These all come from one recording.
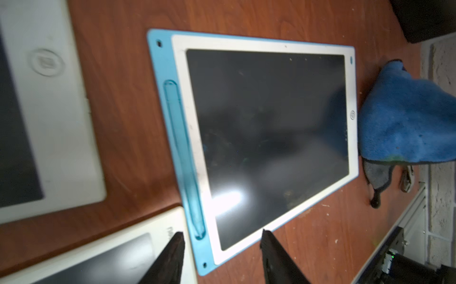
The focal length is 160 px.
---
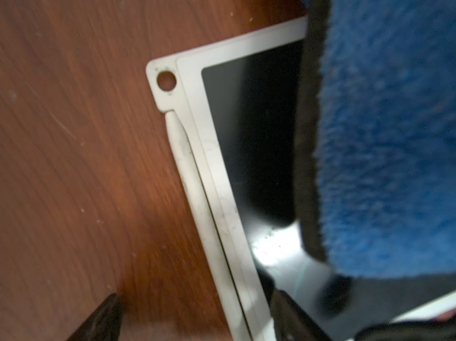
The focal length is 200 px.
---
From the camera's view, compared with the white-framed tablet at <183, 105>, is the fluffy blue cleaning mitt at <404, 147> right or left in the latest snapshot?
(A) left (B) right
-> (B) right
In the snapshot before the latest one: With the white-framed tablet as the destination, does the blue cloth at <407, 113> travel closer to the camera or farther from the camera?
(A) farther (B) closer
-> (B) closer
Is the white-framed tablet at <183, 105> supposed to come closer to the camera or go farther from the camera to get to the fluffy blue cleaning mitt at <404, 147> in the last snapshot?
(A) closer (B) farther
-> (A) closer
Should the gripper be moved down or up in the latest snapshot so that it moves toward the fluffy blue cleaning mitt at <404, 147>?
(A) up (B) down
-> (A) up
